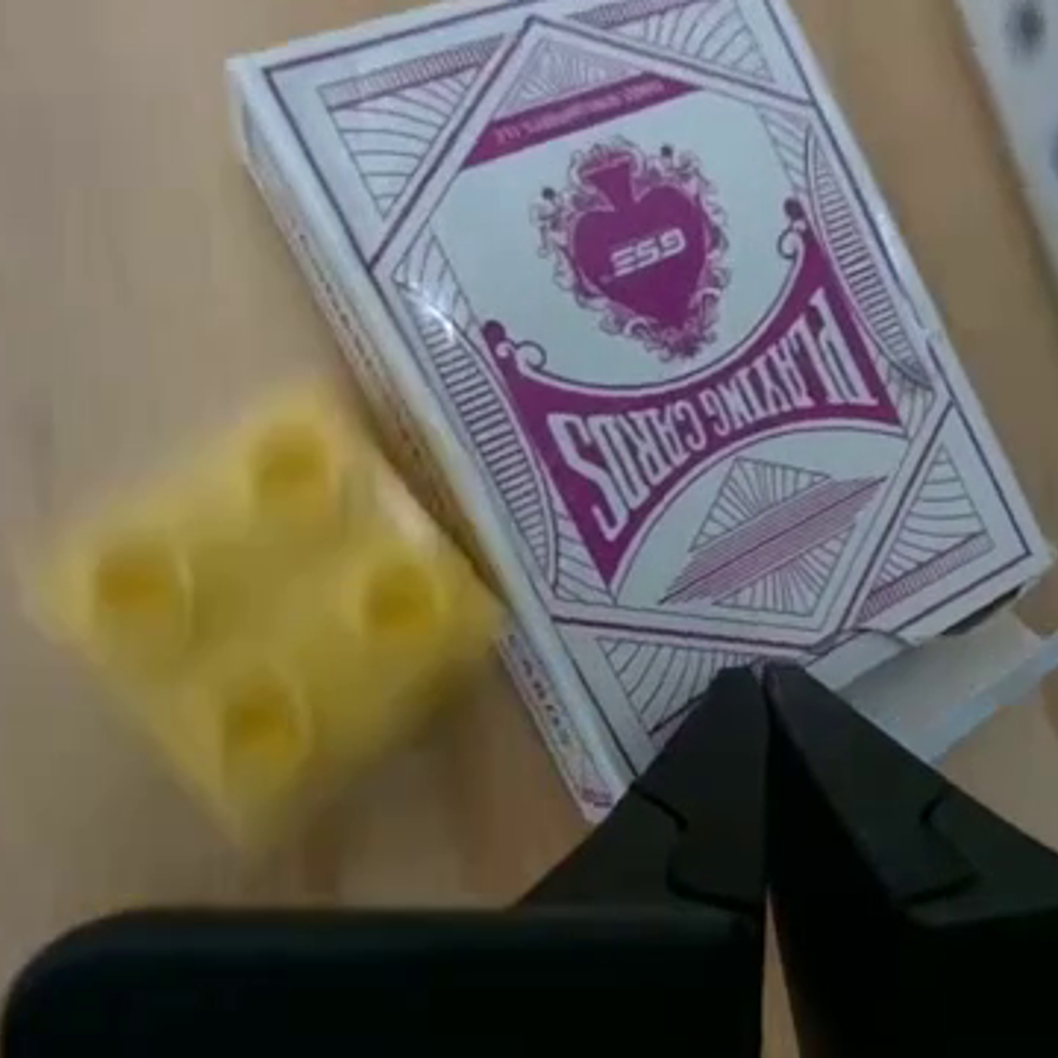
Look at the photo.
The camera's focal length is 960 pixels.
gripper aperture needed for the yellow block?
Best guess: 3.2 cm.
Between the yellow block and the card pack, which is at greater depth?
The card pack is further.
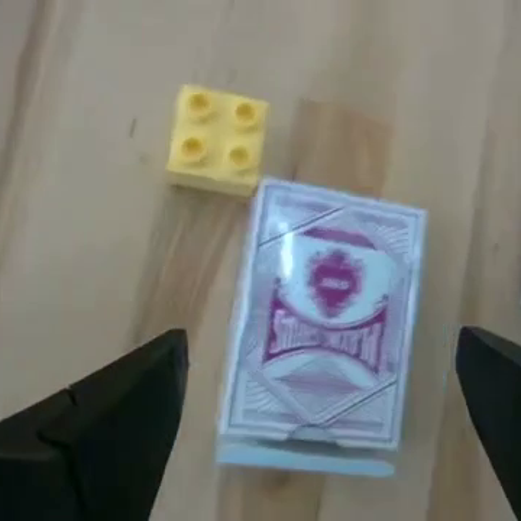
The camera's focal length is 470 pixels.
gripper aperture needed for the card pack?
Best guess: 6.6 cm.
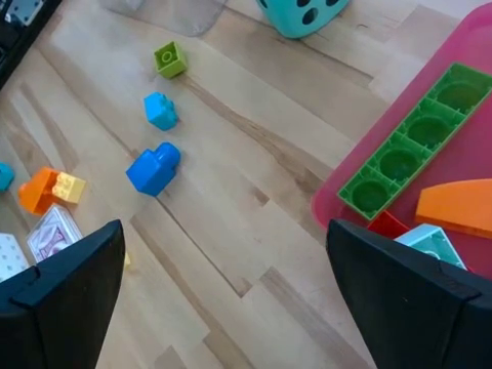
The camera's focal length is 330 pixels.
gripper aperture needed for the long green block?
Best guess: 3.2 cm.
